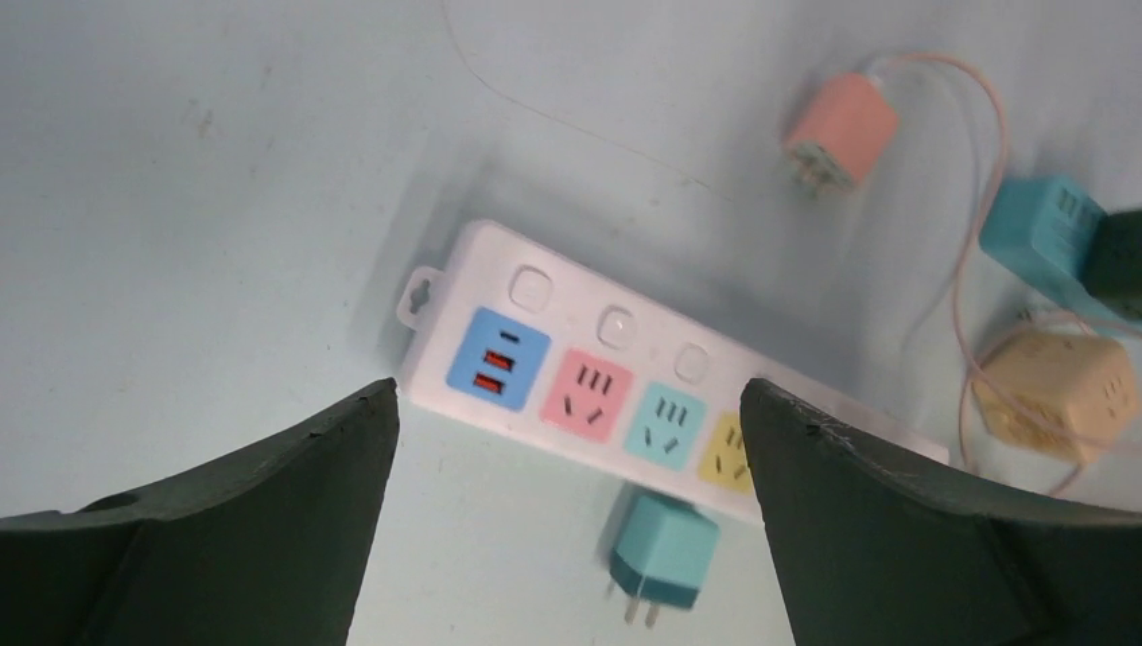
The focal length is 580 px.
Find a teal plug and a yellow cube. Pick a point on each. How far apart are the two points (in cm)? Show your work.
Teal plug: pixel (668, 537), depth ~ 27.3 cm
Yellow cube: pixel (1064, 373), depth ~ 33.3 cm
Offset across the image ~ 25.1 cm
Depth offset = 33.3 - 27.3 = 6.0 cm
Straight-line distance = sqrt(offset across the image**2 + depth offset**2) = sqrt(25.1**2 + 6.0**2) = 25.8 cm
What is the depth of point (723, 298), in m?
0.301
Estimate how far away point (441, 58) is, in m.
0.241
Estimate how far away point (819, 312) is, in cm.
32.4
